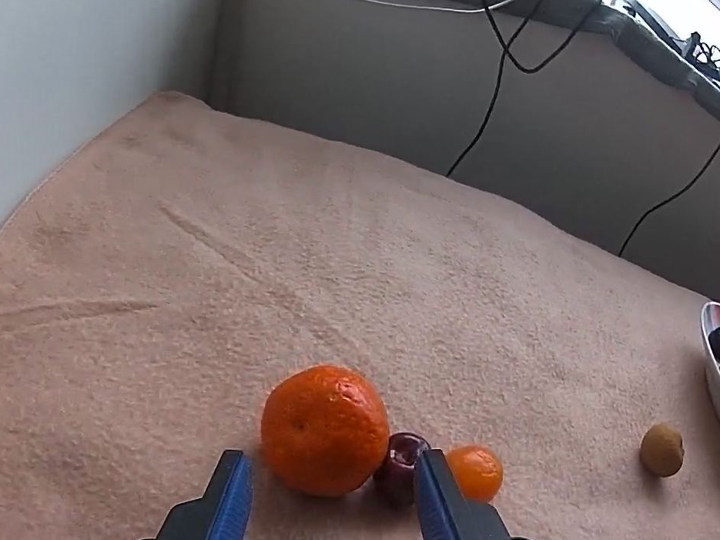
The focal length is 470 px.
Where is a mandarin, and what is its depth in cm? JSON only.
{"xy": [322, 430], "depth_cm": 13.5}
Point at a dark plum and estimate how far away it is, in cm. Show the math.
Pixel: (399, 467)
Opposite edges: (388, 503), (410, 432)
Span in the image = √((410 − 388)² + (503 − 432)²) = 74 px
Physical span ≈ 2.5 cm
Depth = focal length × physical span / span in the image = 470 × 2.5 / 74 = 15.9 cm
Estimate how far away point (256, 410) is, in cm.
16.6
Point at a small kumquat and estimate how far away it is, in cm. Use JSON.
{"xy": [472, 471], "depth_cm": 15.3}
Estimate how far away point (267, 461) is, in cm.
14.6
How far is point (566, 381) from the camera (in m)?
0.224
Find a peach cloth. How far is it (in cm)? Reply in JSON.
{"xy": [264, 292], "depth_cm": 20.5}
